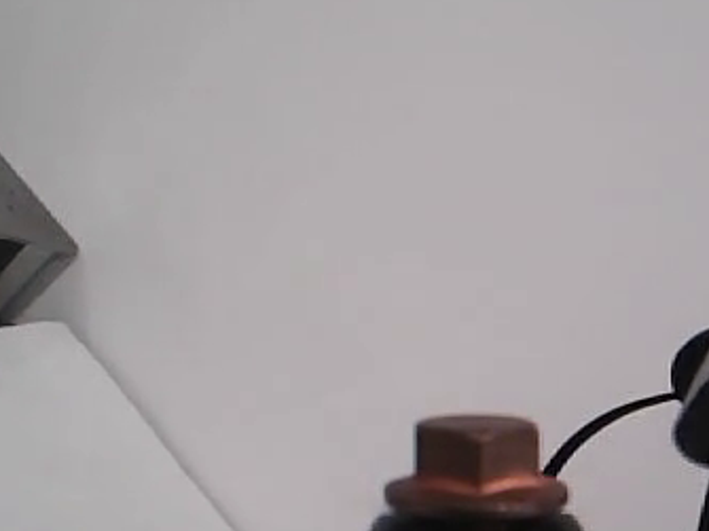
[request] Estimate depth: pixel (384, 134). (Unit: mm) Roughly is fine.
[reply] 802
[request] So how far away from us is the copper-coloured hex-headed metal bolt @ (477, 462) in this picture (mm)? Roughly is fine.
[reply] 106
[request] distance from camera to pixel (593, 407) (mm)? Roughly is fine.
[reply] 732
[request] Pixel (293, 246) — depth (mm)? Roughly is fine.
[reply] 822
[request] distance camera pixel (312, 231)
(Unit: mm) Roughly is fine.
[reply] 817
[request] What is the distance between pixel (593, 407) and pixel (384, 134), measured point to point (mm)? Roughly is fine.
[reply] 259
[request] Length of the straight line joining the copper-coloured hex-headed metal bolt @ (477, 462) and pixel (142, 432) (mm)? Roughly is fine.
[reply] 758
